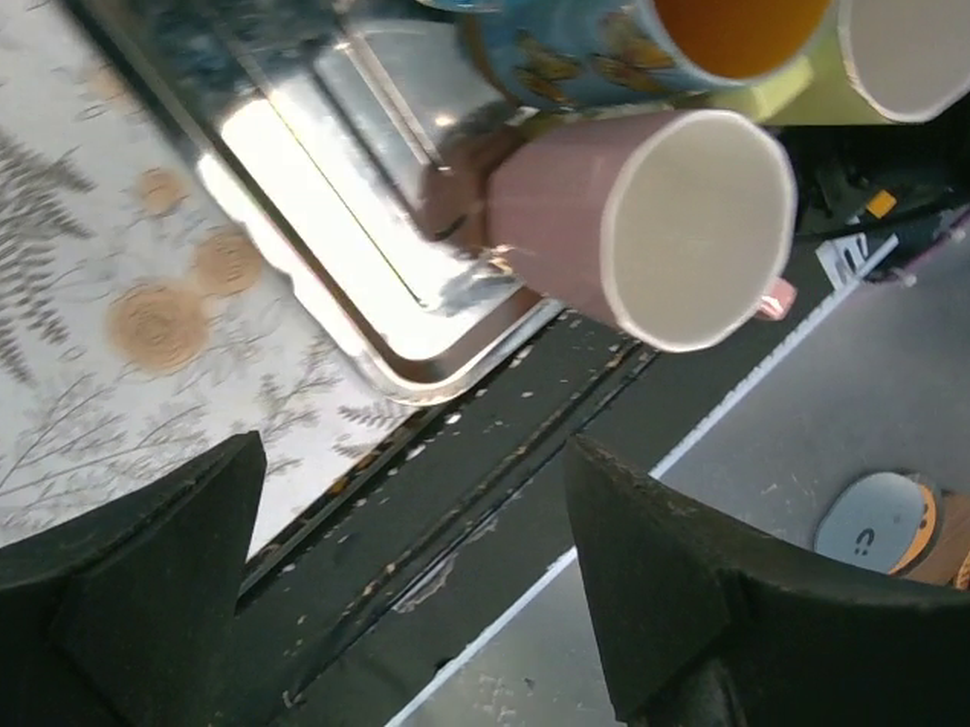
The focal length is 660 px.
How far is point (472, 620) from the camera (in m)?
0.380
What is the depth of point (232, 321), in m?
0.294
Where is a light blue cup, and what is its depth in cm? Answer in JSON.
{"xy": [576, 51], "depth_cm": 23.3}
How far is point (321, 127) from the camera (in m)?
0.283
